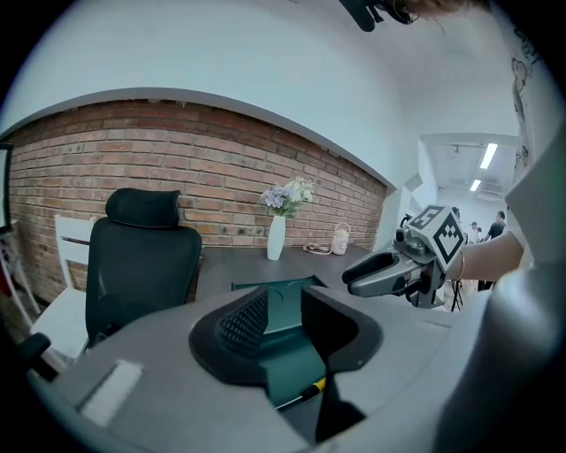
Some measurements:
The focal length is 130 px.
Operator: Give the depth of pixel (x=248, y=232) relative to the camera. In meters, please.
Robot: About 0.687 meters.
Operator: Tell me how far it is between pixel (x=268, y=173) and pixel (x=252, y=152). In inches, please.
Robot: About 5.3 inches.
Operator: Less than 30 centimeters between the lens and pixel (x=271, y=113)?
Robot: Nope.
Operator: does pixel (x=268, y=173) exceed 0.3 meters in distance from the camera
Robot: Yep.
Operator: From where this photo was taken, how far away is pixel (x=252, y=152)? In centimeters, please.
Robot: About 60.9 centimeters.
